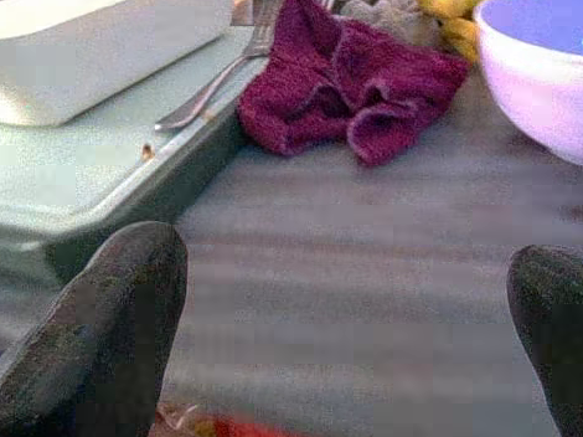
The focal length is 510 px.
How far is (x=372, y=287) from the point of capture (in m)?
0.183

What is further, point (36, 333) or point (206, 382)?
point (206, 382)

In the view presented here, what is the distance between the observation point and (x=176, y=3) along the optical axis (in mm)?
331

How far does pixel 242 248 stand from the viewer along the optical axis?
21.0 cm

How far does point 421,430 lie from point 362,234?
8.6cm

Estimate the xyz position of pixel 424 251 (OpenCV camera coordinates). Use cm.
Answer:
(5.2, 1.3, 19.5)

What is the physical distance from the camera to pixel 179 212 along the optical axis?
0.234 metres

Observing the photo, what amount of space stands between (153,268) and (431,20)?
0.346 meters

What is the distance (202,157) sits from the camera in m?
0.249

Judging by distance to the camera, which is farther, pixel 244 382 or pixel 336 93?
pixel 336 93

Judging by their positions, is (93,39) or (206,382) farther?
(93,39)

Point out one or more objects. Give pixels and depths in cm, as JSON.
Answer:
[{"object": "maroon cloth", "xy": [345, 76], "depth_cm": 28.9}]

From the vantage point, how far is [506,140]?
0.830 ft

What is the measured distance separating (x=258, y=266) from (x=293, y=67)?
13.5 cm

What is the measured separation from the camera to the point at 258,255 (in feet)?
0.675

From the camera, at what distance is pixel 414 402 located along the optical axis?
0.146 m

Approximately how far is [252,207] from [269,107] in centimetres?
6.8

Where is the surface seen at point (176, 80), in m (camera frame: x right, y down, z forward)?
(-0.072, -0.086, 0.320)
